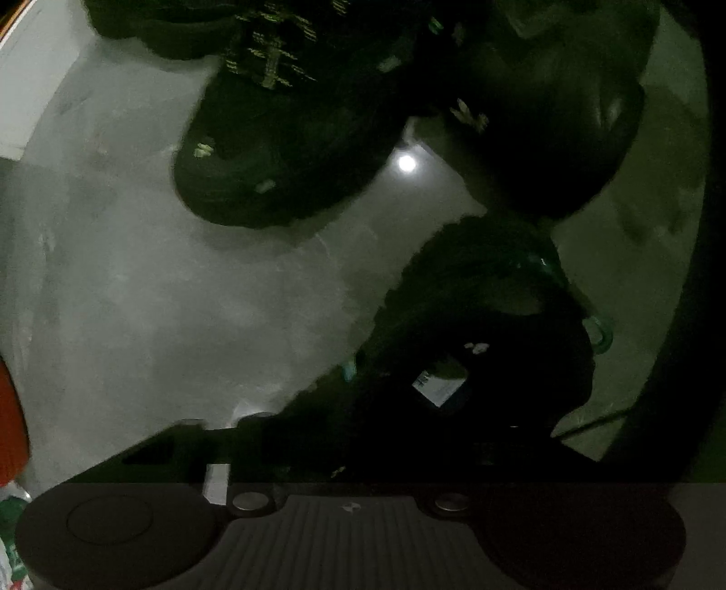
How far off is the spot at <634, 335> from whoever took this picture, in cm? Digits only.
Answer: 18.9
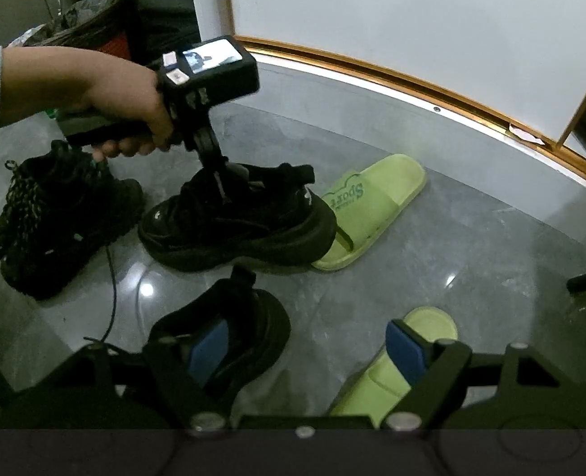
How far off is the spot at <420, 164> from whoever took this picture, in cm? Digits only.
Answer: 50.1
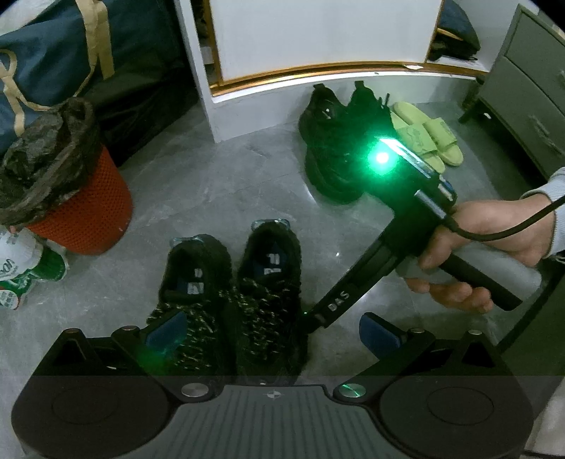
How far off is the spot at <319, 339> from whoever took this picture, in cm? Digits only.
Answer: 39.4
